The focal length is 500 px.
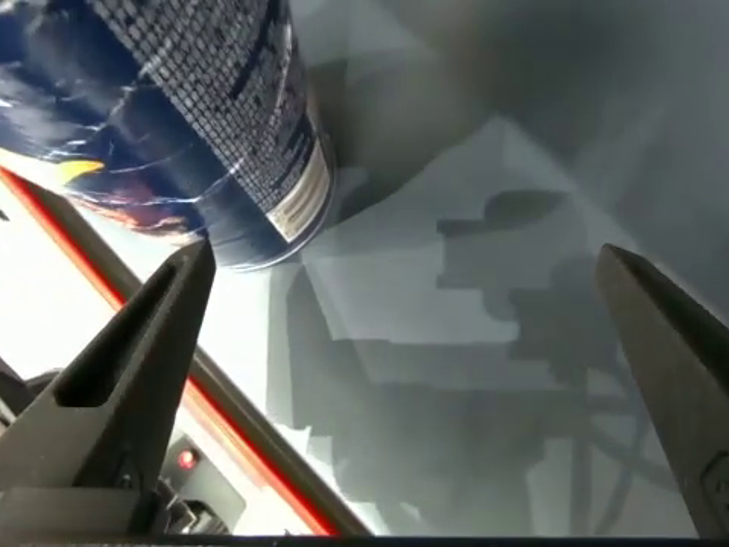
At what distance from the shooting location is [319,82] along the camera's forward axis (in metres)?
0.19

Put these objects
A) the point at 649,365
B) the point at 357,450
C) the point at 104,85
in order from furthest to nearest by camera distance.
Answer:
the point at 357,450 → the point at 649,365 → the point at 104,85

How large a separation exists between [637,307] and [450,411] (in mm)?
83

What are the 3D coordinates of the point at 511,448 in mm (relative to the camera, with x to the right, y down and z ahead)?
(50, 59, 169)

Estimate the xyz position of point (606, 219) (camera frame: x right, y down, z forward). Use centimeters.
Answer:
(9.0, -2.0, 18.5)

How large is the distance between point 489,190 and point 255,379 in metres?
0.11

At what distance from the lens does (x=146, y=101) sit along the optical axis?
0.08 metres

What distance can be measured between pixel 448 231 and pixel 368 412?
0.230 feet

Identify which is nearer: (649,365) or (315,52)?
(649,365)

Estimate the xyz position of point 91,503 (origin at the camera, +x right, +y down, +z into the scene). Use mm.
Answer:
(-33, 27, 60)

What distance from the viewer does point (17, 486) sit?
6.3cm

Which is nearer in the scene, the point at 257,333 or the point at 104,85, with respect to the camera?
the point at 104,85

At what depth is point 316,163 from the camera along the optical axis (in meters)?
0.14

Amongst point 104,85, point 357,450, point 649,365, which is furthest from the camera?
point 357,450

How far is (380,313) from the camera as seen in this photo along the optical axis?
176 millimetres

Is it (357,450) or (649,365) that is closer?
(649,365)

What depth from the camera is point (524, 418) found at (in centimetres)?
17.1

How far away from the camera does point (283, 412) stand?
0.17 meters

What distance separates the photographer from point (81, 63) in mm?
67

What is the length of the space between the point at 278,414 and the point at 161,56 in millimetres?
124

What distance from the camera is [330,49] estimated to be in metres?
0.20

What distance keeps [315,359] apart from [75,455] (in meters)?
0.11

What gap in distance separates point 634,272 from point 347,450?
10.6 centimetres
